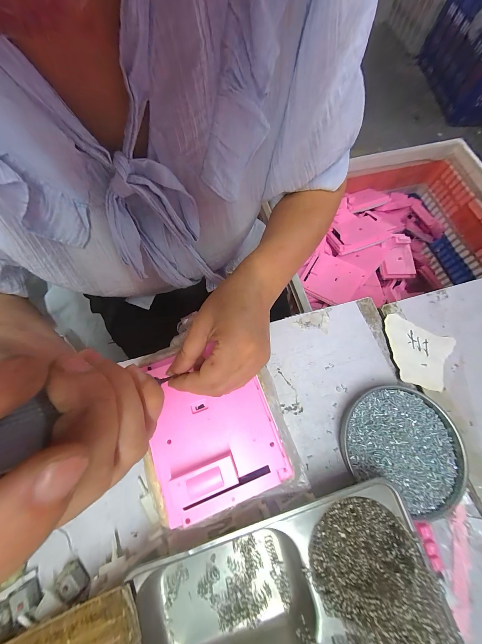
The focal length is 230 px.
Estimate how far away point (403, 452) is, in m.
0.268
